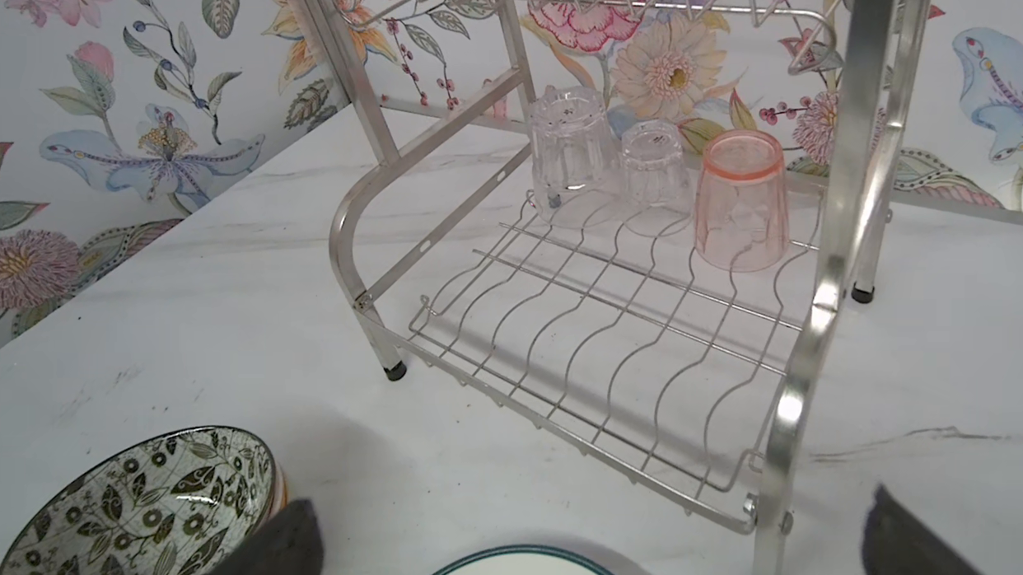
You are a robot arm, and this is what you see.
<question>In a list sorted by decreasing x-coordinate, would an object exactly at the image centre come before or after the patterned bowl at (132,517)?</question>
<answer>before</answer>
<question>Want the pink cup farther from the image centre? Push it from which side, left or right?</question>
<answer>left</answer>
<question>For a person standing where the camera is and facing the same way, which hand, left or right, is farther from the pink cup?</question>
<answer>left</answer>
